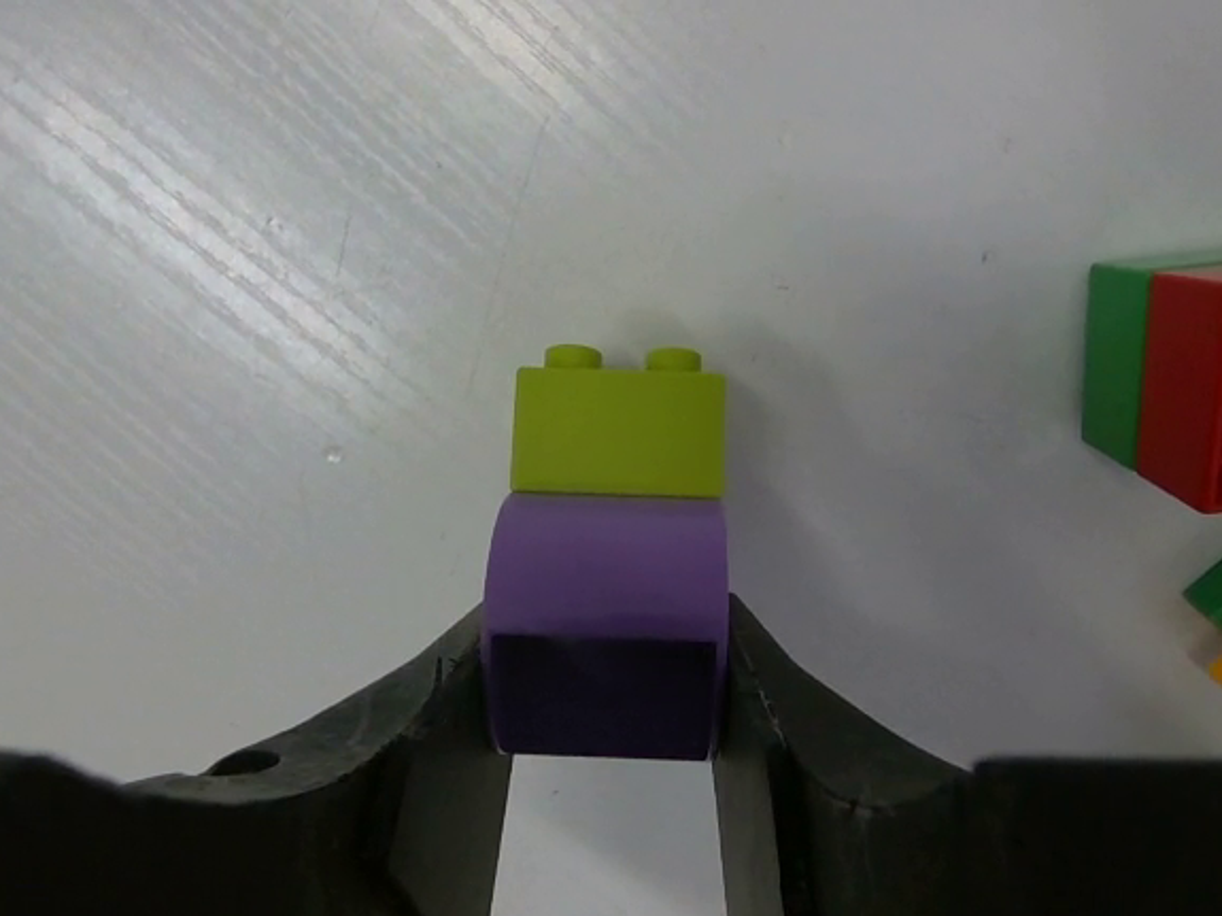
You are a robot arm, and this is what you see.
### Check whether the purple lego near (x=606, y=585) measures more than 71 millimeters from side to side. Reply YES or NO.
NO

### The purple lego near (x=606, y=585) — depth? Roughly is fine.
Maybe 0.11 meters.

